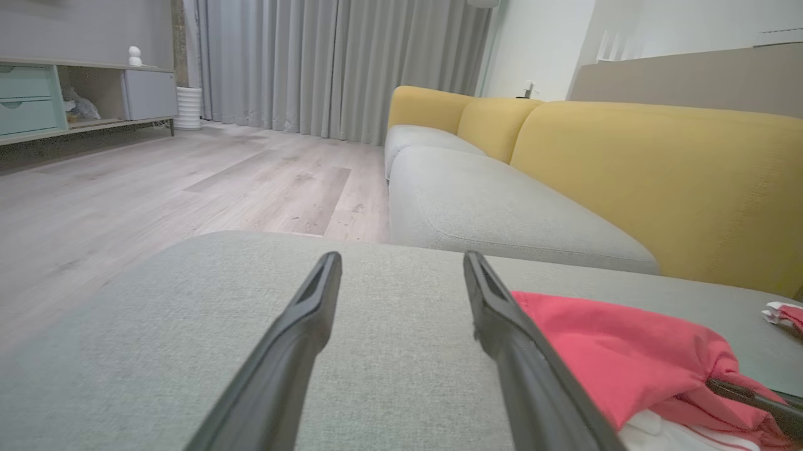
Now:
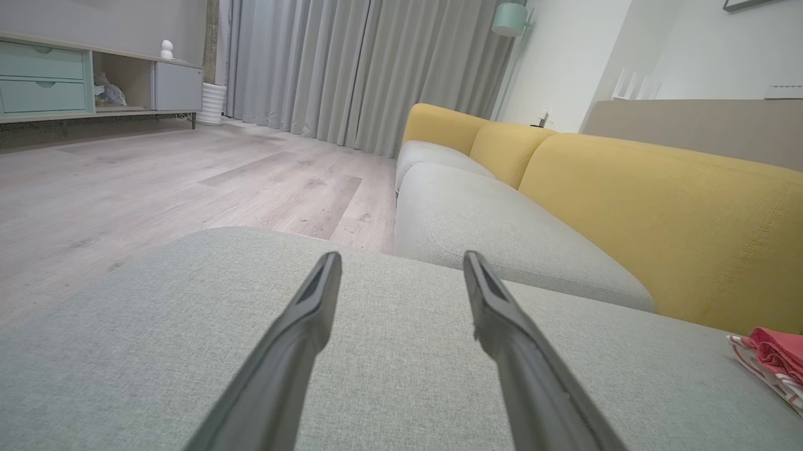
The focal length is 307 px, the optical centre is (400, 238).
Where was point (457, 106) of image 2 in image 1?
[439, 86]
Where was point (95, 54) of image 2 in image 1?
[60, 68]
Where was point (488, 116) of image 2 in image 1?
[472, 93]
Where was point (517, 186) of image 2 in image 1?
[508, 161]
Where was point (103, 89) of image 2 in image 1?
[73, 104]
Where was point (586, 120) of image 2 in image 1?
[572, 86]
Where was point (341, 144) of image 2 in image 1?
[326, 136]
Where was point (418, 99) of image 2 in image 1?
[399, 82]
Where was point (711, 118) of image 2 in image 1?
[699, 72]
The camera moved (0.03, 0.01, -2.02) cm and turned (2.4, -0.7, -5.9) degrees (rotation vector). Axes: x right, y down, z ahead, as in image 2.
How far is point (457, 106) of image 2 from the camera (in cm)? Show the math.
In image 1: (439, 86)
Lens distortion: small
With the camera's turn undone = (439, 86) rotated by (-2.4, 0.7, 5.9) degrees = (457, 106)
Shift in x = 457 - 457 = 0 px, too small to triangulate
Estimated depth ≈ 343.7 cm
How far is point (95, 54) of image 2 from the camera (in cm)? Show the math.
In image 1: (60, 68)
Lens distortion: too large to triangulate
Estimated depth ≈ 177.6 cm
